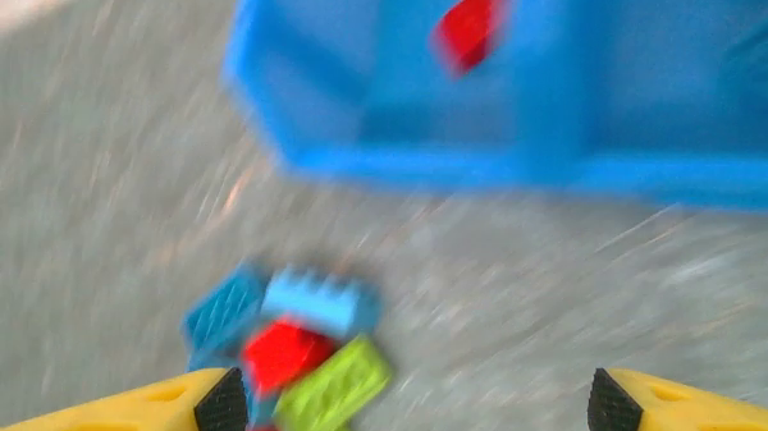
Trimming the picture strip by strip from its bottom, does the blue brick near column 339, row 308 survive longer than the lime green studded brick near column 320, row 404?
yes
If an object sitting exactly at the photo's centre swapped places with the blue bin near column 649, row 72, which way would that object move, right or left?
right
